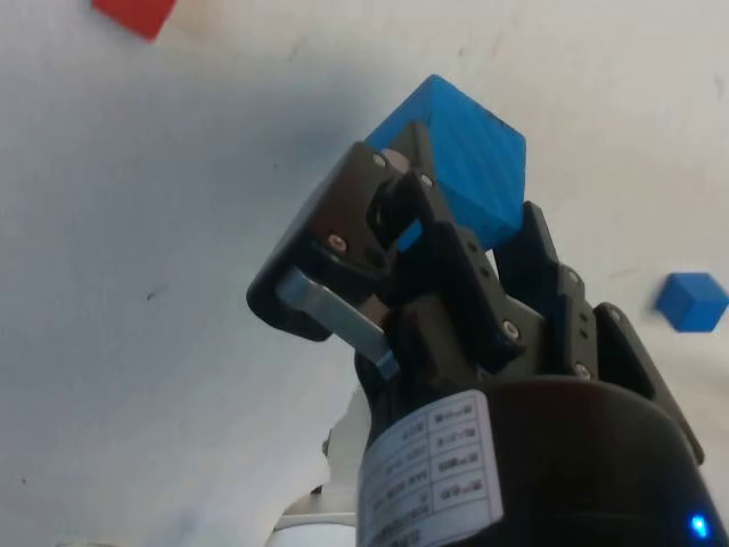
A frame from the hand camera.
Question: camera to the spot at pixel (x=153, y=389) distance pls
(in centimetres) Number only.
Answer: 47.5

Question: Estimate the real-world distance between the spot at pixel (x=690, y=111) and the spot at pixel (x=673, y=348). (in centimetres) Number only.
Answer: 19.5

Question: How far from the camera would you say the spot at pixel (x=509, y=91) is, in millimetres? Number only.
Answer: 366

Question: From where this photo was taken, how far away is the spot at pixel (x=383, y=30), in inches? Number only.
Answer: 13.3

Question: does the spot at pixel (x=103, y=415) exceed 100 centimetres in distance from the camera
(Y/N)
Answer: N

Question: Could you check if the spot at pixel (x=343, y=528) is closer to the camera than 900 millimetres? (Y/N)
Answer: Y

